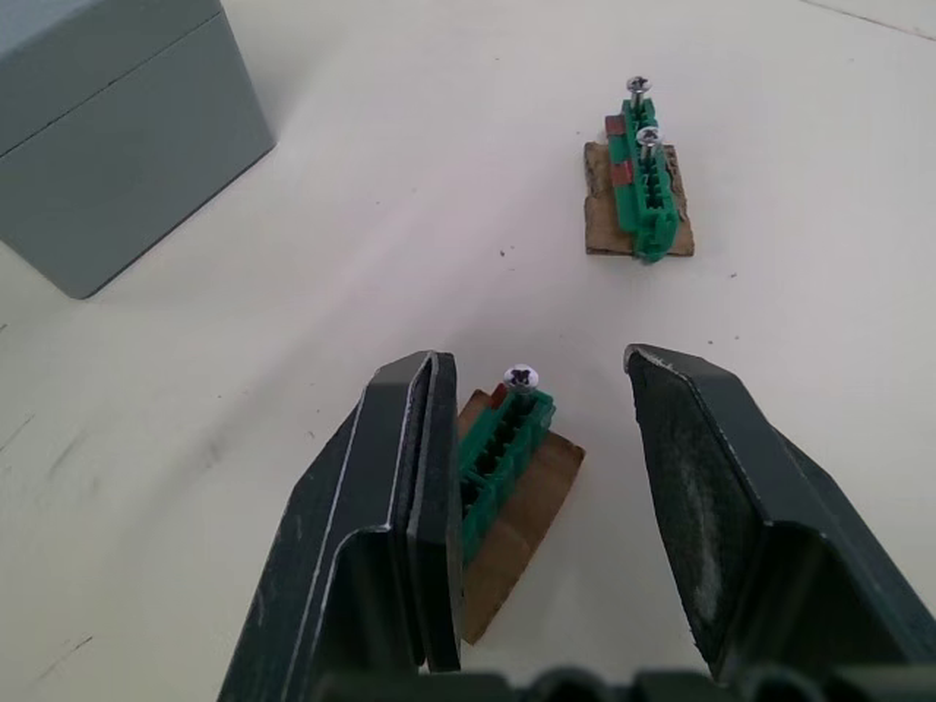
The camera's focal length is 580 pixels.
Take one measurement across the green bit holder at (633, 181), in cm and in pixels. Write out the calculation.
True size: about 1.4 cm
Endpoints: (613, 186), (669, 174)
Size in the image = sqrt((669 - 613)^2 + (186 - 174)^2) = 57 px
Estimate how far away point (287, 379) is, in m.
0.122
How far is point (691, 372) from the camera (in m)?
0.078
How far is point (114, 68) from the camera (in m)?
0.121
